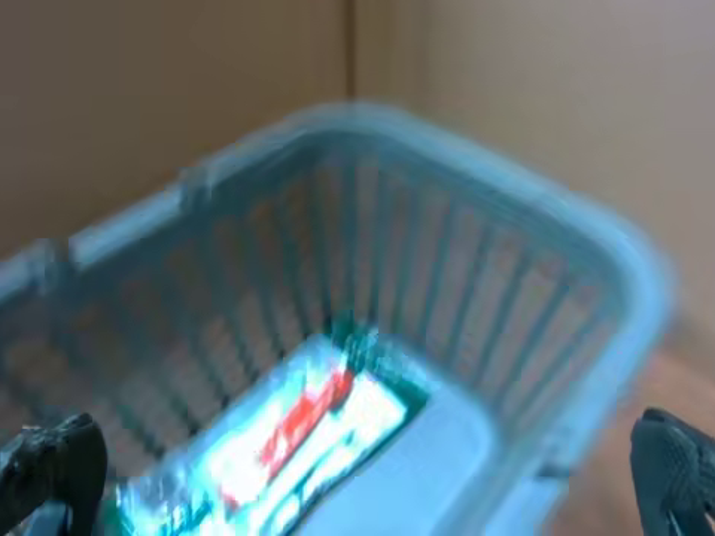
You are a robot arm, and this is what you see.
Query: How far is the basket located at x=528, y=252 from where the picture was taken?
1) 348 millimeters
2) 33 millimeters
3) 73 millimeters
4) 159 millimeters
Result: 1
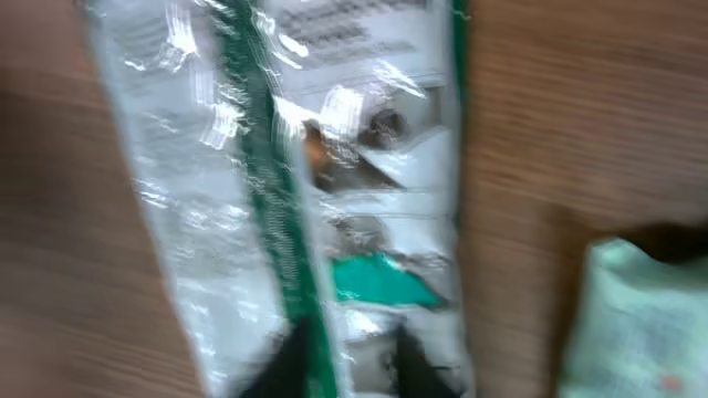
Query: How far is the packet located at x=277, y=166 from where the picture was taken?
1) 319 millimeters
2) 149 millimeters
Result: 2
